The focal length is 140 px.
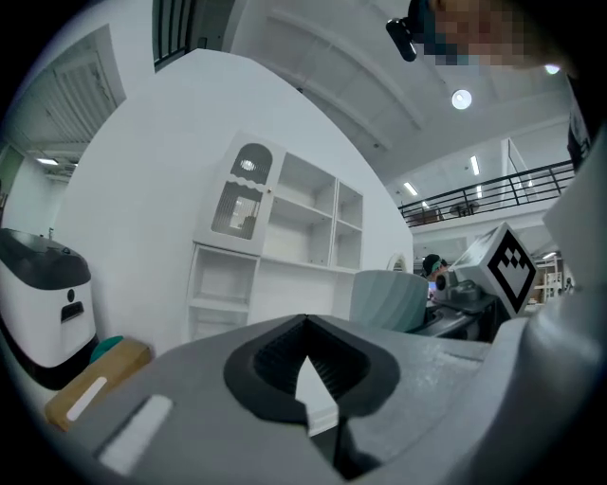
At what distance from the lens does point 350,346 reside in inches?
2.42

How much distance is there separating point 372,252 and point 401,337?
54.88 inches

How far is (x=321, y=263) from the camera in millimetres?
842

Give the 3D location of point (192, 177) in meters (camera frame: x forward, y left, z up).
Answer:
(0.652, 0.644, 0.376)

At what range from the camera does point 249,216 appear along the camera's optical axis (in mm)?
612

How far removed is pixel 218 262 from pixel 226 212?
319 millimetres

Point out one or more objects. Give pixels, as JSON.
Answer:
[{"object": "round ceiling light", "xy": [462, 98]}]

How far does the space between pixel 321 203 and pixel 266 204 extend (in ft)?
1.473

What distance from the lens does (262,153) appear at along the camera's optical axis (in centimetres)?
67.8

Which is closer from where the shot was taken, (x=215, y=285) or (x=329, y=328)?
(x=329, y=328)

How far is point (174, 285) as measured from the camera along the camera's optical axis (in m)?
0.577

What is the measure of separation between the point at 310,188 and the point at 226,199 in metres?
0.620

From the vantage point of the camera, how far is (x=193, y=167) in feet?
2.146

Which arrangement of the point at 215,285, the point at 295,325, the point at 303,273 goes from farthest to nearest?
the point at 303,273
the point at 215,285
the point at 295,325

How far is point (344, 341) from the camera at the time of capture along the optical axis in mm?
66

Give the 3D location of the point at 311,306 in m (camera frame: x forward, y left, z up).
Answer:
(0.973, -0.049, -0.454)

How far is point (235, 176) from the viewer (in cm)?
58.3

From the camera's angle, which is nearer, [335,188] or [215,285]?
[215,285]
